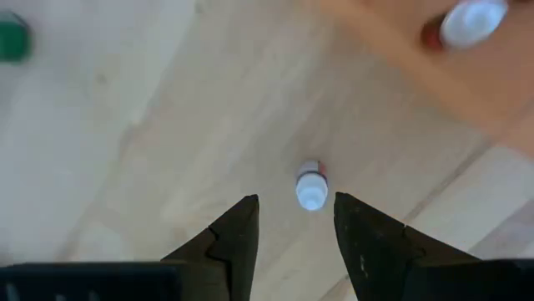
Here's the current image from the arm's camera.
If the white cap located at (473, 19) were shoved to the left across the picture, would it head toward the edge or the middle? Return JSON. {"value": "the middle"}
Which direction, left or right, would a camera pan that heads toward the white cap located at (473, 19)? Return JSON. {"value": "right"}
